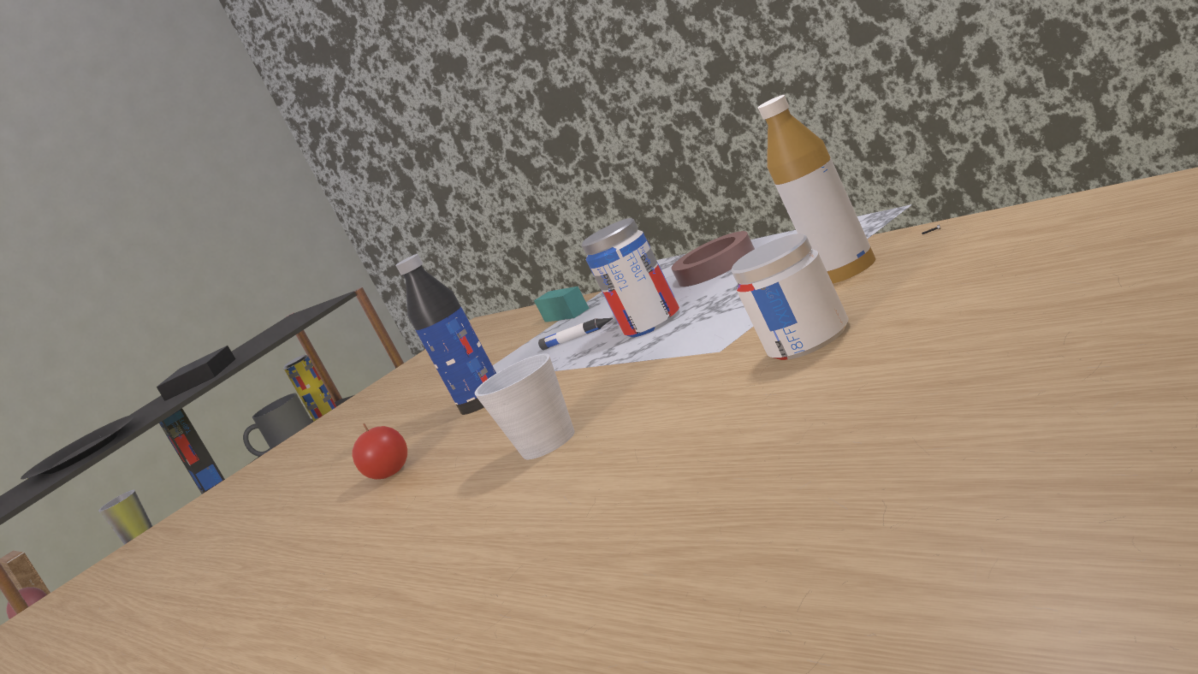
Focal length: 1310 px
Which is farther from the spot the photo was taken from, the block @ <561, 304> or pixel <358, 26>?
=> pixel <358, 26>
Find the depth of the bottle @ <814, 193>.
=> 1.36 meters
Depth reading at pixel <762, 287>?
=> 1.20 meters
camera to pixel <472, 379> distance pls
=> 1.60 meters
